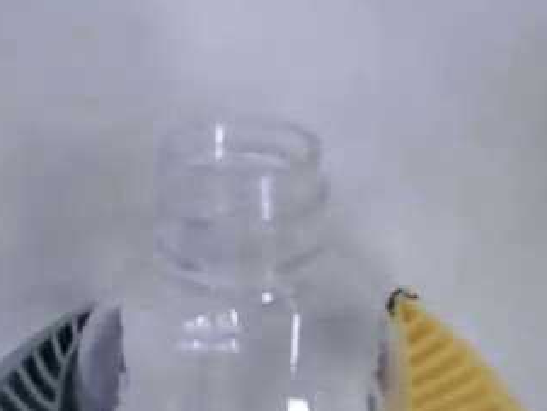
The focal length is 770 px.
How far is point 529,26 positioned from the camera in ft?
0.41

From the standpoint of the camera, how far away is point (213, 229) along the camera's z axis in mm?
142

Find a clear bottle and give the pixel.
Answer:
(234, 376)

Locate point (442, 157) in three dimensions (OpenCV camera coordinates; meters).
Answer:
(0.028, -0.008, 0.132)

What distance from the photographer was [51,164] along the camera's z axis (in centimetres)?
12.7

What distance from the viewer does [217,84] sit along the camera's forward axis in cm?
12.5

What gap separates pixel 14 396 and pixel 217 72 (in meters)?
0.06

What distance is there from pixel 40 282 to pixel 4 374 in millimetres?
18

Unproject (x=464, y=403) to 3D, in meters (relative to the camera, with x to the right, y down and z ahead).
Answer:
(0.029, 0.030, 0.120)

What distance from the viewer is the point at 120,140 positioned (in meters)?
0.13

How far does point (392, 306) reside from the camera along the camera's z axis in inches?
5.69

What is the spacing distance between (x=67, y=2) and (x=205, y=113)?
0.03 m

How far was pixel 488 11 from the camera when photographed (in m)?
0.12

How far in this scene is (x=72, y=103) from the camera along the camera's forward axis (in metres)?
0.12

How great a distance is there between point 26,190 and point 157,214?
0.02 metres
